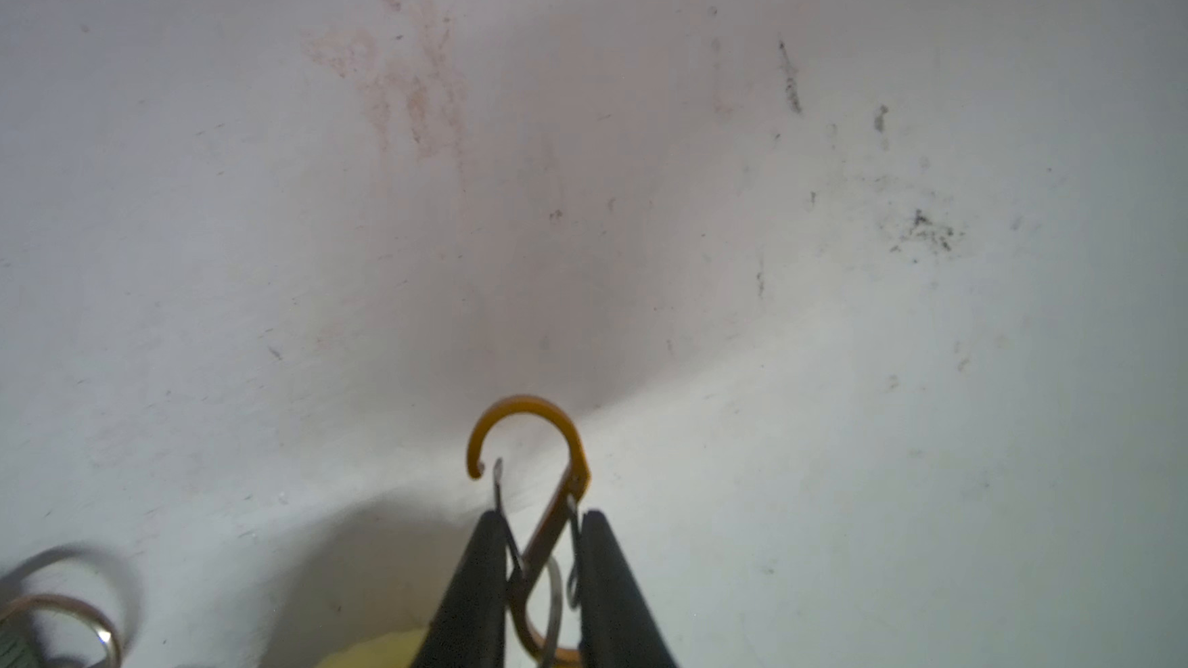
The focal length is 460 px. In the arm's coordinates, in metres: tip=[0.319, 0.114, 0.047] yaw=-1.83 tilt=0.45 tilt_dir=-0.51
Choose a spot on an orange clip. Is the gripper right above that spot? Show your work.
Orange clip: at (526, 407)
Spot straight below the gripper: (527, 460)
Error right in the image: about -0.001 m
Error up in the image: about 0.014 m
Image right, in the arm's axes = (cos(yaw), sin(yaw)) = (cos(-1.83), sin(-1.83)) = (-0.256, -0.967)
Image up, in the arm's axes = (-sin(yaw), cos(yaw)) = (0.967, -0.256)
Move = error right * image right + error up * image up = -0.001 * (-0.256, -0.967) + 0.014 * (0.967, -0.256) = (0.014, -0.003) m
New position = tip + move = (0.319, 0.114) + (0.014, -0.003) = (0.333, 0.111) m
Length of the move = sqrt(0.014^2 + (-0.003)^2) = 0.014 m
Lined up (within 0.02 m)? 0.014 < 0.02, so yes
